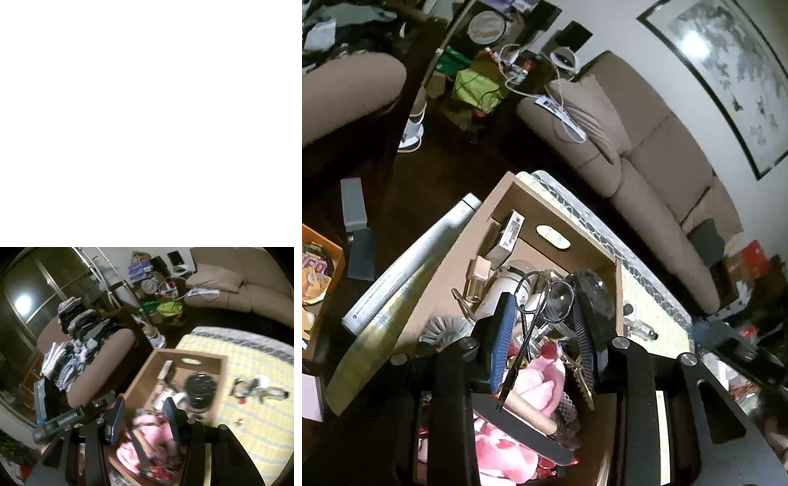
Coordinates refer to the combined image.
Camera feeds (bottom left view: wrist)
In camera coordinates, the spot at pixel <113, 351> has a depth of 0.75 m.
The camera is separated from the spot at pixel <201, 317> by 0.91 m.
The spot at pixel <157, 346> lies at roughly 1.17 m from the camera.
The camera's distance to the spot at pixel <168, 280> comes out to 1.00 m.
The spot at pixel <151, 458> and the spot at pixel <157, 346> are 1.08 m apart.
